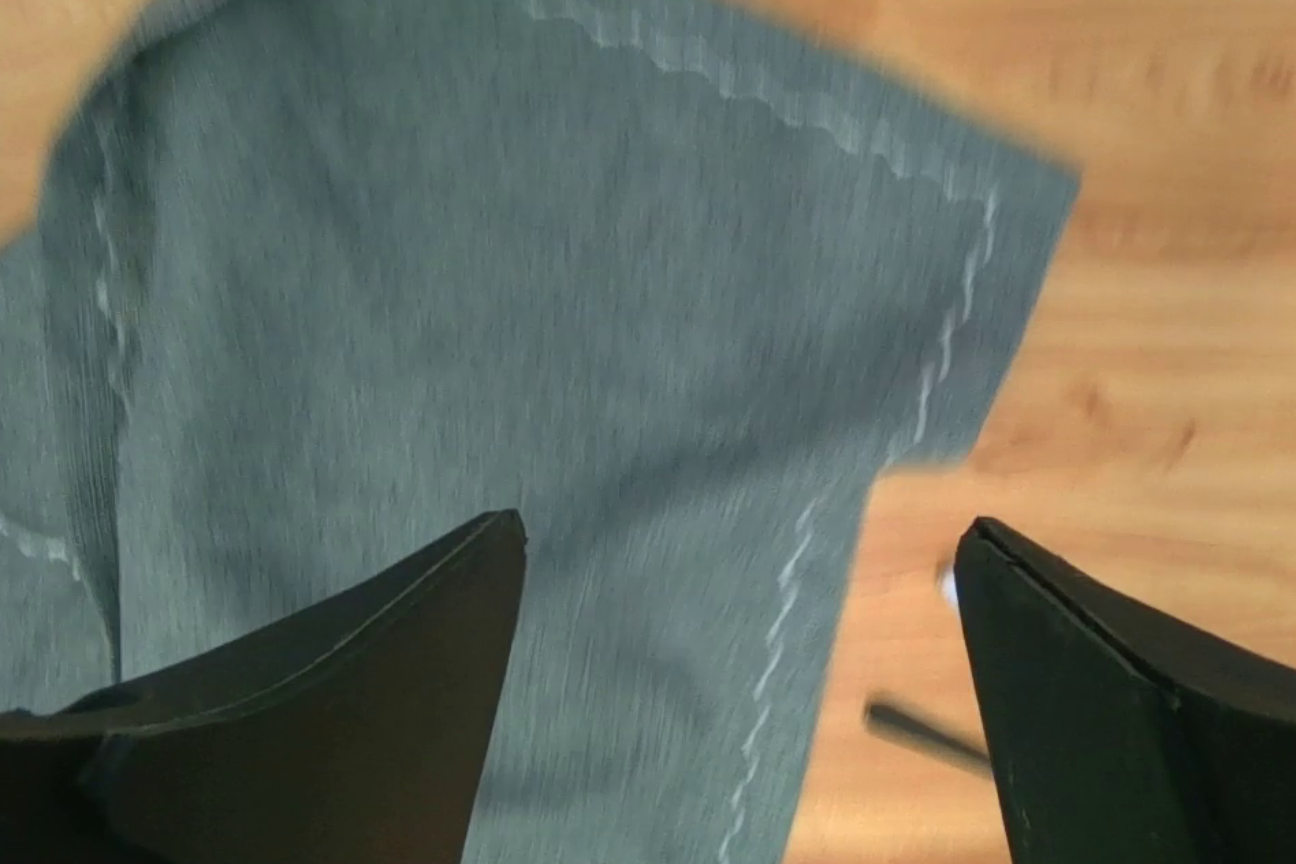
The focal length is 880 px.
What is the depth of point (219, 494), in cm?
29.1
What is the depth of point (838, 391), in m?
0.304
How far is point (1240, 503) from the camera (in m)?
0.327
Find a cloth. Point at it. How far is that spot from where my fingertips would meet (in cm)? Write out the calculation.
Where the fingertips would meet: pixel (734, 530), depth: about 14.9 cm
Cloth: pixel (503, 238), depth: about 28.3 cm
Forward = object depth - fingertip depth = 28.3 - 14.9 = 13.4 cm
Right of the fingertips: about -7.5 cm
Down from the fingertips: about -7.8 cm
Total distance = sqrt(forward^2 + right^2 + down^2) = sqrt(13.4^2 + (-7.5)^2 + (-7.8)^2) = 17.2 cm
